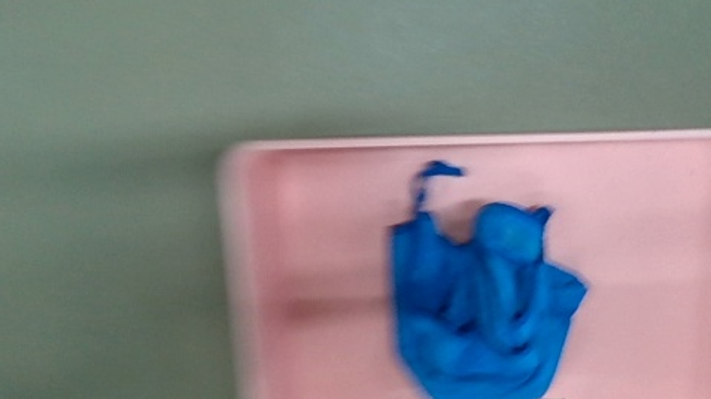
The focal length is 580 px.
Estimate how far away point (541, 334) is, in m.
0.35
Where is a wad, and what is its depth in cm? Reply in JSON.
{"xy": [482, 308], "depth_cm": 33.9}
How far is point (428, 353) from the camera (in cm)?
35.8
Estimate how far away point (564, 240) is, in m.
0.37
